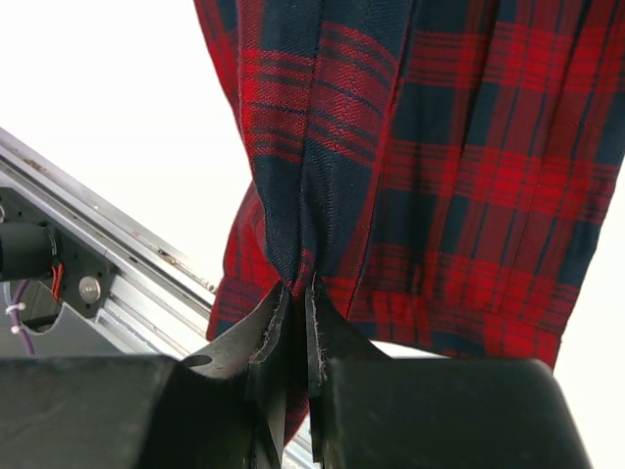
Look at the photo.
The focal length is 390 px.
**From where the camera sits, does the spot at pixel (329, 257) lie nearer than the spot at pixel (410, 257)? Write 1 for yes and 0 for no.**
1

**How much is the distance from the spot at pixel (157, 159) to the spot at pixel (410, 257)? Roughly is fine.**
264 millimetres

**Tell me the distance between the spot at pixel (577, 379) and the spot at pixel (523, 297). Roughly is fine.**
67 millimetres

